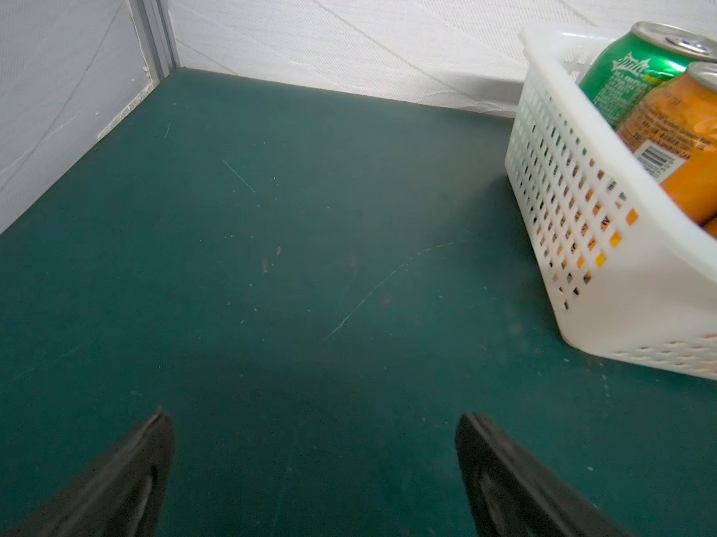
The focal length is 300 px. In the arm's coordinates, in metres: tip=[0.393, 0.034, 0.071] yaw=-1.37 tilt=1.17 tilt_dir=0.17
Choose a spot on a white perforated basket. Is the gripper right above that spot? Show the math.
White perforated basket: pixel (647, 286)
Spot straight below the gripper: (307, 465)
Gap right in the picture ≈ 0.148 m
Gap up in the picture ≈ 0.055 m
Picture right, in the arm's axes = (cos(yaw), sin(yaw)) = (cos(-1.37), sin(-1.37)) = (0.199, -0.980)
Picture up, in the arm's axes = (-sin(yaw), cos(yaw)) = (0.980, 0.199)
Move = gap right × picture right + gap up × picture up = 0.148 × (0.199, -0.980) + 0.055 × (0.980, 0.199) = (0.083, -0.134) m
New position = tip + move = (0.393, 0.034) + (0.083, -0.134) = (0.476, -0.100) m
Distance to move = √(0.083² + (-0.134)²) = 0.158 m
Lined up (within 0.02 m)? 0.158 ≥ 0.02, so no
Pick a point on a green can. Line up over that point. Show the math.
Green can: pixel (653, 53)
Spot straight below the gripper: (307, 465)
Gap right in the picture ≈ 0.201 m
Gap up in the picture ≈ 0.182 m
Picture right, in the arm's axes = (cos(yaw), sin(yaw)) = (cos(-1.37), sin(-1.37)) = (0.199, -0.980)
Picture up, in the arm's axes = (-sin(yaw), cos(yaw)) = (0.980, 0.199)
Move = gap right × picture right + gap up × picture up = 0.201 × (0.199, -0.980) + 0.182 × (0.980, 0.199) = (0.218, -0.161) m
New position = tip + move = (0.393, 0.034) + (0.218, -0.161) = (0.611, -0.127) m
Distance to move = √(0.218² + (-0.161)²) = 0.271 m
Already lined up (within 0.02 m)? 0.271 ≥ 0.02, so no
